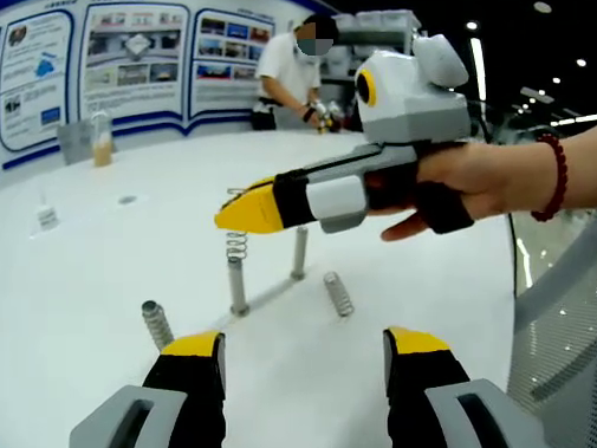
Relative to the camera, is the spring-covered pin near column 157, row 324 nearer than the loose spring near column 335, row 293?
yes

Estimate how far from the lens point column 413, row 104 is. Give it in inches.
4.7

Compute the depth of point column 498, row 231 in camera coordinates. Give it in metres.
0.402

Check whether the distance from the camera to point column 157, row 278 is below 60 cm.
yes

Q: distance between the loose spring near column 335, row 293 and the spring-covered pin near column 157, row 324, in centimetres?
16.0

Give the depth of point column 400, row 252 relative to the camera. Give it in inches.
12.7

